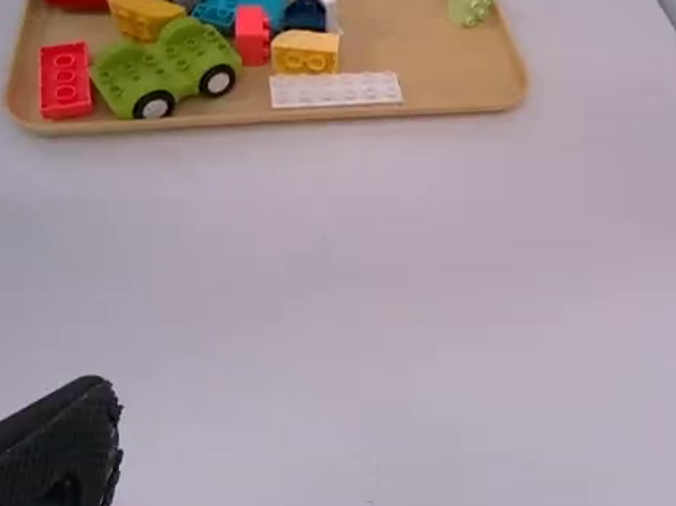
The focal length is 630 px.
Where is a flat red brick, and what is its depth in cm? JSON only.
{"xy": [67, 78], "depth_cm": 43.2}
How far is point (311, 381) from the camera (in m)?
0.342
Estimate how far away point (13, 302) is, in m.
0.344
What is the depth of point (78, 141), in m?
0.415
